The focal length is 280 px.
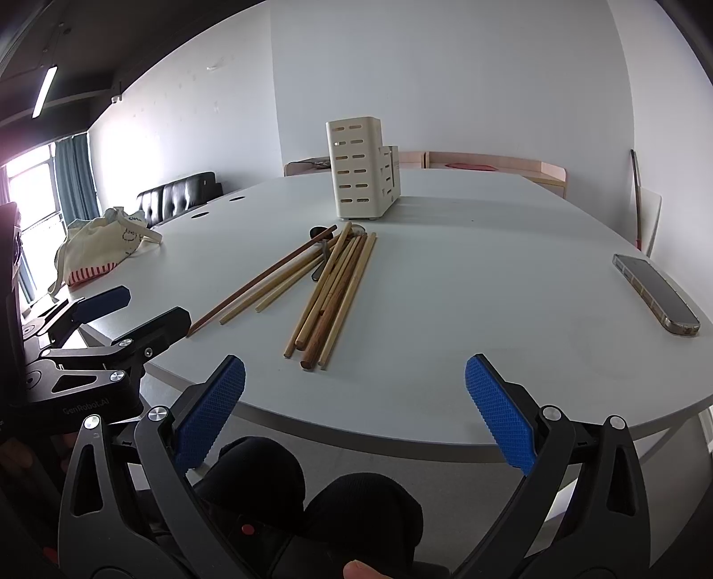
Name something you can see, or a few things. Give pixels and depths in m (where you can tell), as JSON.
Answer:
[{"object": "phone", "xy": [655, 291]}, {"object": "black sofa", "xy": [178, 195], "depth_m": 2.136}, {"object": "low pink shelf", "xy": [489, 162], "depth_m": 1.416}]

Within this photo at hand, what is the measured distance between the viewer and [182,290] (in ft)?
0.947

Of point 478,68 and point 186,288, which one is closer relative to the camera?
point 186,288

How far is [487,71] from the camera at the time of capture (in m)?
1.136

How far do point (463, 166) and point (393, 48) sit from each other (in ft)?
2.905

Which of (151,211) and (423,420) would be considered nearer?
(423,420)

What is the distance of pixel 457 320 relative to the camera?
0.198m

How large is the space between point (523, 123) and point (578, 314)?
65.67 inches

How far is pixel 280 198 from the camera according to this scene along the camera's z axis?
0.706 m

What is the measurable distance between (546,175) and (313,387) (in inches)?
64.89

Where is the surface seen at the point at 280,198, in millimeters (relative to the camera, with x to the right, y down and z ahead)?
(-198, -224, 706)

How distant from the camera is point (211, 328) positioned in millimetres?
213

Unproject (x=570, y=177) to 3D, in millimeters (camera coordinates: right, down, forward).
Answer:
(1401, -667, 1261)

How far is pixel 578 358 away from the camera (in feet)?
0.455

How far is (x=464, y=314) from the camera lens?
203 millimetres

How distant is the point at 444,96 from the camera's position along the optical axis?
131.2 cm

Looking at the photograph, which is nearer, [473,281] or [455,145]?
[473,281]

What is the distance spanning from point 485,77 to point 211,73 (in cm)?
227.8
